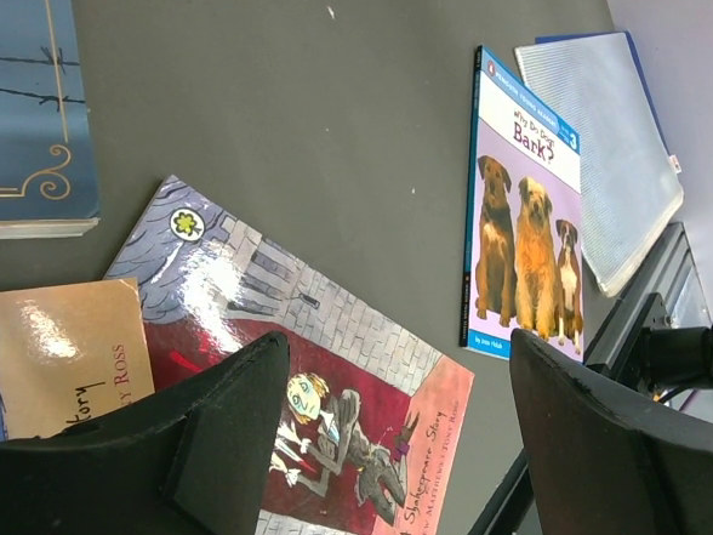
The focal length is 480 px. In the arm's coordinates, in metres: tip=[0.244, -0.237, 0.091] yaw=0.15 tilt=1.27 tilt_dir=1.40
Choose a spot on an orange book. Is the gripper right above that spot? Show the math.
Orange book: pixel (74, 352)
Where the gripper would land: (276, 359)
Error right in the image ~ -0.076 m
Error up in the image ~ -0.005 m
Image right, in the arm's axes = (cos(yaw), sin(yaw)) = (cos(0.15), sin(0.15)) = (0.989, 0.149)
Image up, in the arm's axes = (-sin(yaw), cos(yaw)) = (-0.149, 0.989)
Move = error right * image right + error up * image up = -0.076 * (0.989, 0.149) + (-0.005) * (-0.149, 0.989) = (-0.074, -0.016) m
Target = tip + move = (0.244, -0.237) + (-0.074, -0.016) = (0.170, -0.253) m
Length of the move = sqrt((-0.074)**2 + (-0.016)**2) = 0.076 m
Lined up (within 0.02 m)? 0.076 >= 0.02, so no
